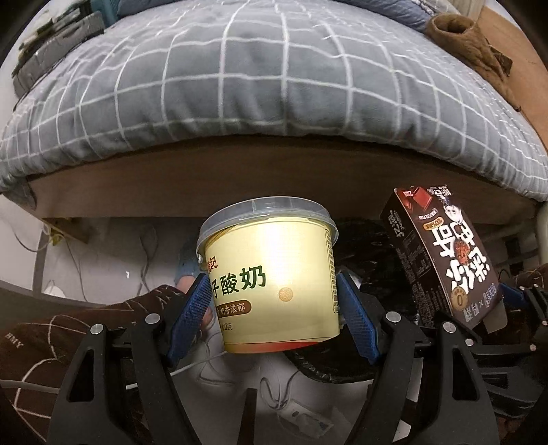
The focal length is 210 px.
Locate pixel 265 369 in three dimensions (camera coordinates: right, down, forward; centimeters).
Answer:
(-1.7, 38.4, 46.6)

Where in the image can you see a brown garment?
(469, 45)

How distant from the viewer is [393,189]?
25.6cm

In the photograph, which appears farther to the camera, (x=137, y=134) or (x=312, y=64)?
(x=137, y=134)

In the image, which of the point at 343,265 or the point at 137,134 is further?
the point at 343,265

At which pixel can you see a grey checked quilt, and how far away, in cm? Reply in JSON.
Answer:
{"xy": [260, 79], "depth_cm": 12.4}

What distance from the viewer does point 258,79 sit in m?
0.124

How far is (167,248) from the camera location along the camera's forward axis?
570mm

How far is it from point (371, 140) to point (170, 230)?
0.594 metres

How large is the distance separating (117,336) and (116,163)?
21.9 centimetres

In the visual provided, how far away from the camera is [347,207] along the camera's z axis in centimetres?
31.0

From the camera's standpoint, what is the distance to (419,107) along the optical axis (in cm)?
12.8

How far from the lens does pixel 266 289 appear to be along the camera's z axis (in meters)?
0.085

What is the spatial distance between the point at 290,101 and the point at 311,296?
0.127 meters

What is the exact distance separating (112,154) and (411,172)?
34.4 cm

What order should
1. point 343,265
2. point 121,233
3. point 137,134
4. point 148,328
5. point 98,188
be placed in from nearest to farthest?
1. point 148,328
2. point 137,134
3. point 98,188
4. point 343,265
5. point 121,233

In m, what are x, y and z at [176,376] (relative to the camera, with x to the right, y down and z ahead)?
(-0.275, 0.435, 0.443)

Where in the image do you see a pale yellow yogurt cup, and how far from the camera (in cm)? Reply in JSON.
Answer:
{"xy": [274, 277], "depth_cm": 8.6}

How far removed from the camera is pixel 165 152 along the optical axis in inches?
7.59

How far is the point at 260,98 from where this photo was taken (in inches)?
5.19
